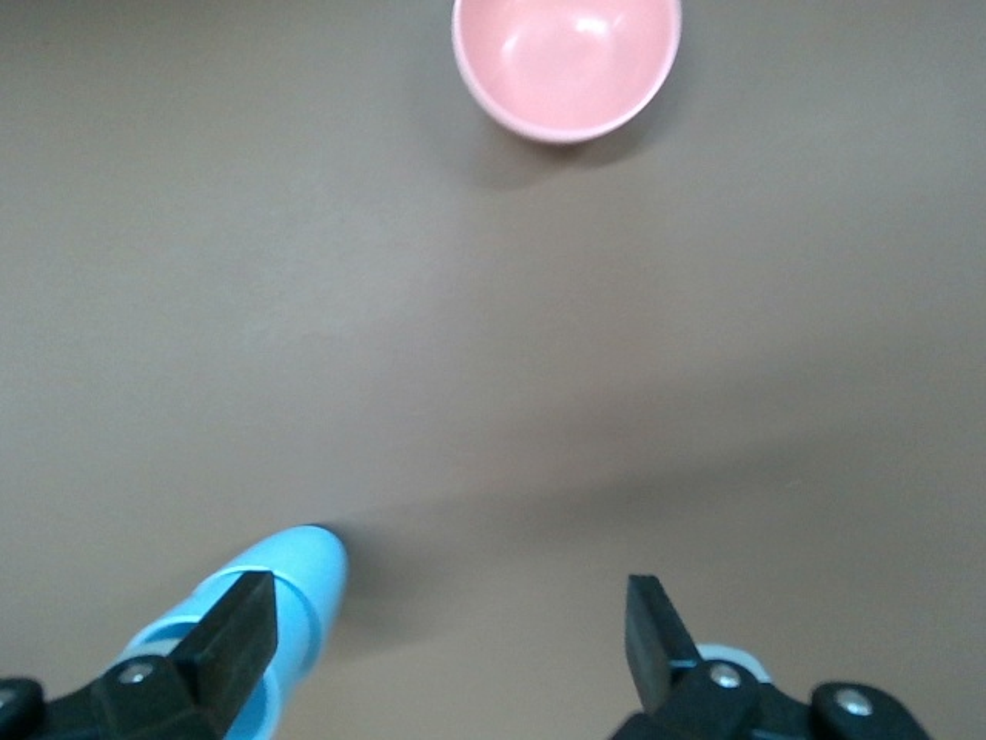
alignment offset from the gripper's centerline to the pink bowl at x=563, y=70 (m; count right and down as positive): 0.058, -0.234
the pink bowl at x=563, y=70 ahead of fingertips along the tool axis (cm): 26.3
